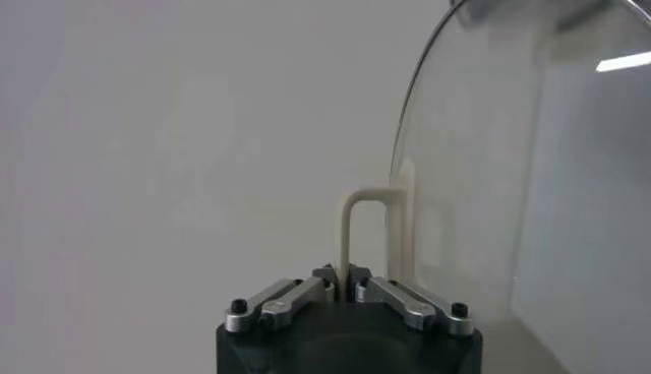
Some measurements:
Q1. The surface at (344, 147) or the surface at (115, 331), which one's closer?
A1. The surface at (344, 147).

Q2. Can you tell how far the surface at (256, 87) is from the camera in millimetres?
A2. About 589 millimetres.

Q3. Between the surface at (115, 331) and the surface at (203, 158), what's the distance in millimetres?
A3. About 418 millimetres.

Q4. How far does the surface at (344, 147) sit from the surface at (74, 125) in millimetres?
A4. About 507 millimetres.

